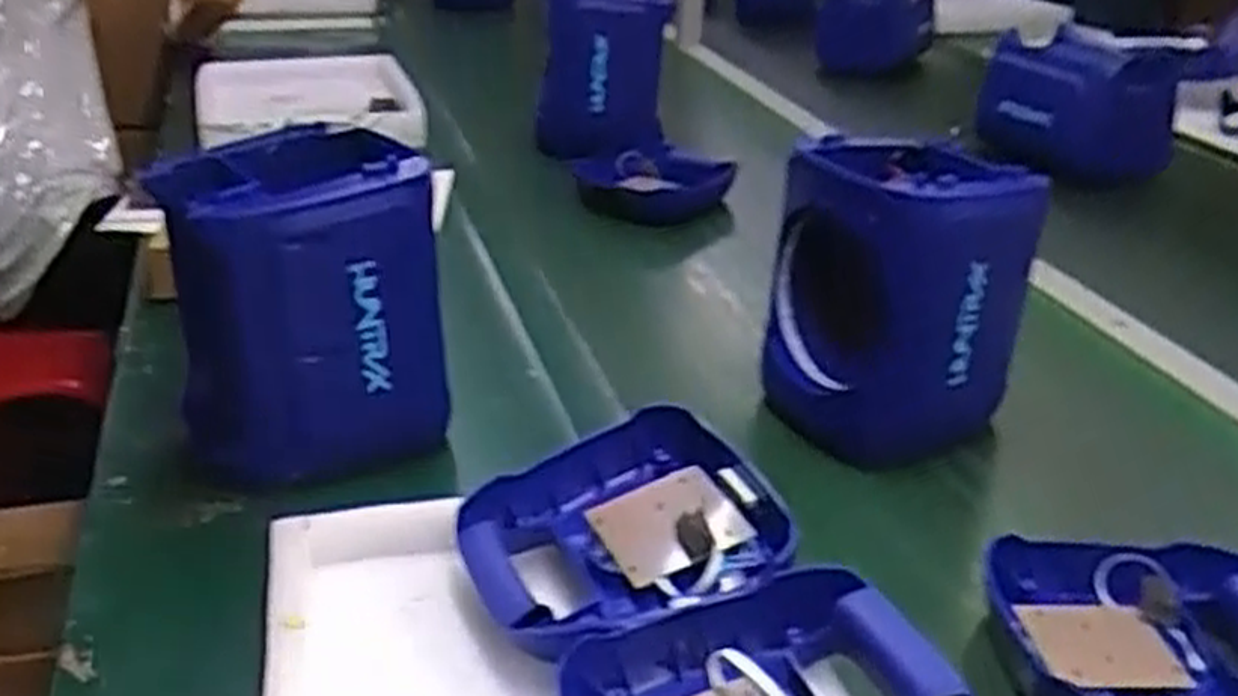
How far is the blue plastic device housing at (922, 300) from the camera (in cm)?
96.7
